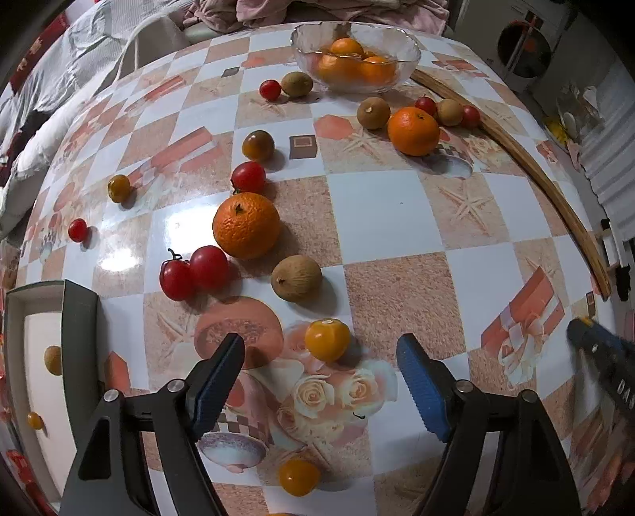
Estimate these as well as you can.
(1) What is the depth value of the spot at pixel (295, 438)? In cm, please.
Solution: 11.1 cm
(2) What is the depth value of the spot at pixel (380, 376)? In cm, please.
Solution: 12.1 cm
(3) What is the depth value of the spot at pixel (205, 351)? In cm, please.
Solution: 12.4 cm
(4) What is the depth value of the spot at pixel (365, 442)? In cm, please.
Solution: 11.0 cm
